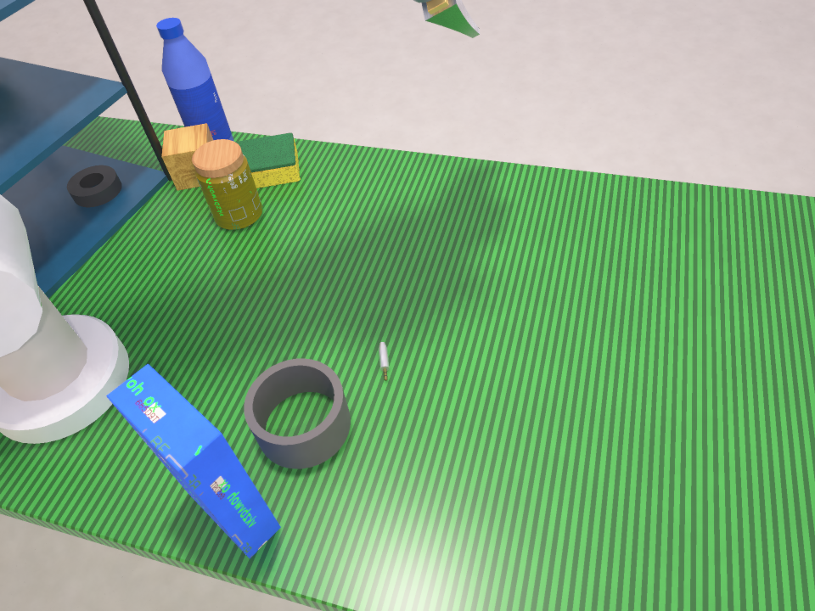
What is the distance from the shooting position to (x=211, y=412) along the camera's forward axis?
2.094 feet

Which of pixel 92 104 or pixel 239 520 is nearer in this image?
pixel 239 520

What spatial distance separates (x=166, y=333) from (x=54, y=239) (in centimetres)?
24.1

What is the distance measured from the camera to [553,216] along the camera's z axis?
0.780m

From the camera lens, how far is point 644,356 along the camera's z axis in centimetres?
64.0

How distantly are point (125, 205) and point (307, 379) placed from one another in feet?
1.344

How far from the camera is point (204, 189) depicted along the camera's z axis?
761 mm

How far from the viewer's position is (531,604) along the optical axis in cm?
50.1

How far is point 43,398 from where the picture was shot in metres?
0.621

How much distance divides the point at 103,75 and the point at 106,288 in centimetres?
226.9

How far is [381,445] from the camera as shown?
600mm

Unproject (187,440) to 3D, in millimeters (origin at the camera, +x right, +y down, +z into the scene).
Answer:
(-147, 90, 422)

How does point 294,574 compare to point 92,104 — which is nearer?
point 294,574

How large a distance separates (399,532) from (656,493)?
22.6cm

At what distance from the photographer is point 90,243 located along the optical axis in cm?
80.2

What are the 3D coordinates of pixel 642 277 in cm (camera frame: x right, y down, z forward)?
(26.2, -3.1, 70.6)

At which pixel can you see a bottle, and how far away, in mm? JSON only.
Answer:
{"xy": [191, 81], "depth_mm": 824}

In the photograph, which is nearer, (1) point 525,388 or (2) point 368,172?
(1) point 525,388
